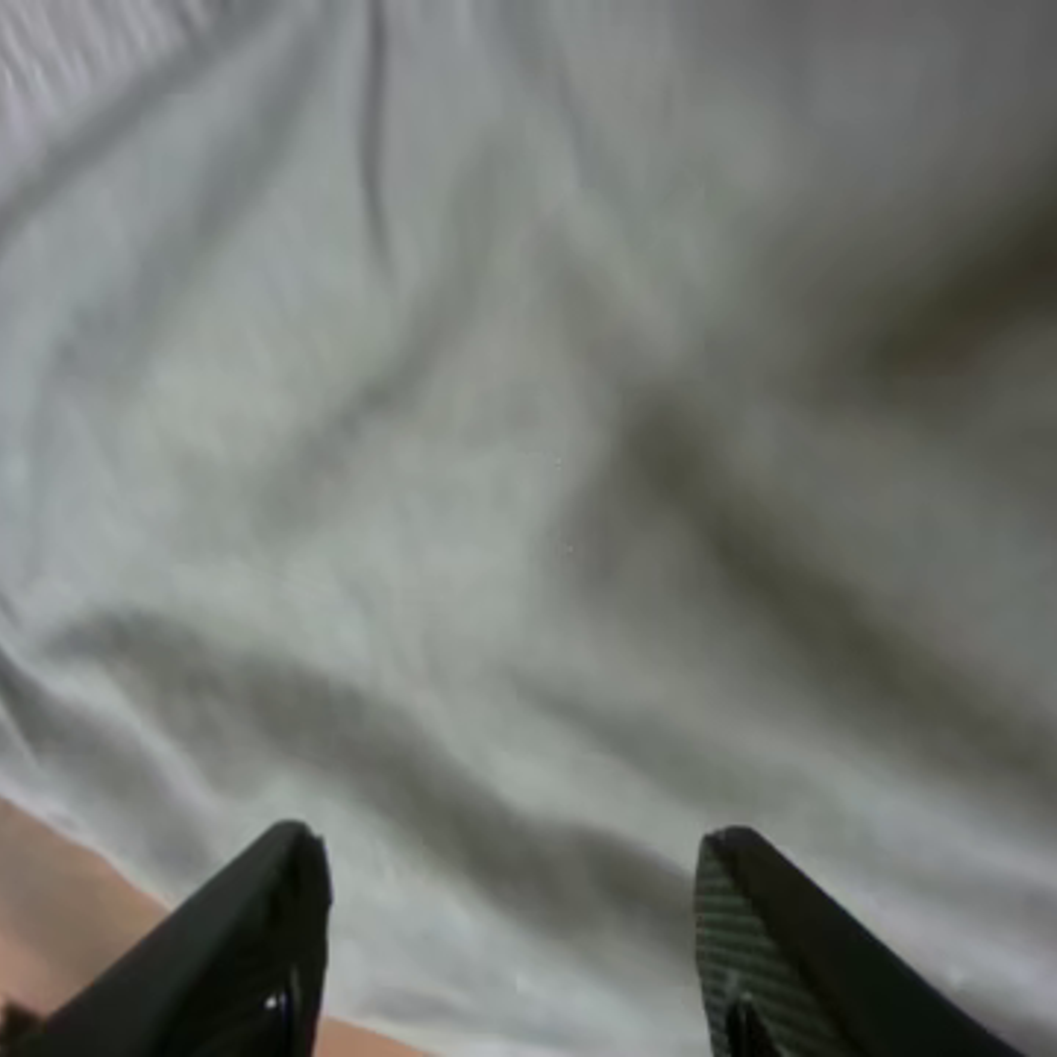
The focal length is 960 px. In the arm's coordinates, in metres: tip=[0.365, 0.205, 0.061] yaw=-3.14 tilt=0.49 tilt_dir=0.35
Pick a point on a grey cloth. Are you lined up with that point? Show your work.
Grey cloth: pixel (565, 430)
Where the gripper would land: (715, 526)
Error right in the picture ≈ -0.026 m
Error up in the picture ≈ 0.010 m
Picture right, in the arm's axes = (cos(yaw), sin(yaw)) = (cos(-3.14), sin(-3.14)) = (-1.000, -0.002)
Picture up, in the arm's axes = (-sin(yaw), cos(yaw)) = (0.002, -1.000)
Move = error right * picture right + error up * picture up = -0.026 * (-1.000, -0.002) + 0.010 * (0.002, -1.000) = (0.026, -0.010) m
Target = tip + move = (0.365, 0.205) + (0.026, -0.010) = (0.391, 0.195) m
Length of the move = sqrt(0.026^2 + (-0.010)^2) = 0.028 m
Lined up (within 0.02 m)? 0.028 >= 0.02, so no
